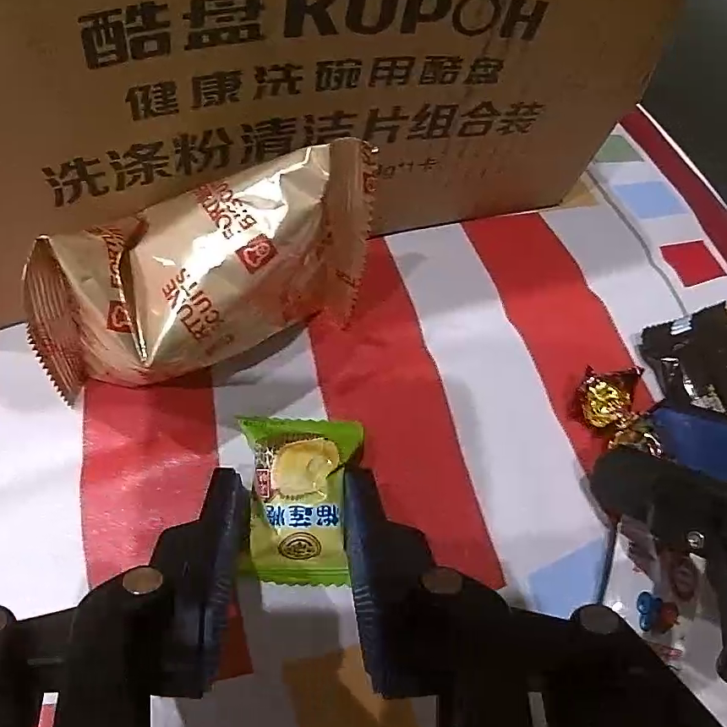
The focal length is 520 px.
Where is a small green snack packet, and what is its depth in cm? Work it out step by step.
Location: (299, 455)
Opposite edges: (293, 583), (301, 419)
Size in pixels = sqrt((301 - 293)**2 + (583 - 419)**2) = 164 px
Real size ~ 3.9 cm
Distance from the camera = focal length * real size / size in pixels = 520 * 3.9 / 164 = 12.4 cm
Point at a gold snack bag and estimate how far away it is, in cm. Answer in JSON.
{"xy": [159, 294], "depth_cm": 9.8}
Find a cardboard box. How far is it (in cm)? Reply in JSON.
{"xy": [13, 8], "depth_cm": 6.4}
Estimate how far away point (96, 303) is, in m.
0.090
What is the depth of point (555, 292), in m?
0.164
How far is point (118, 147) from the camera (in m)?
0.101
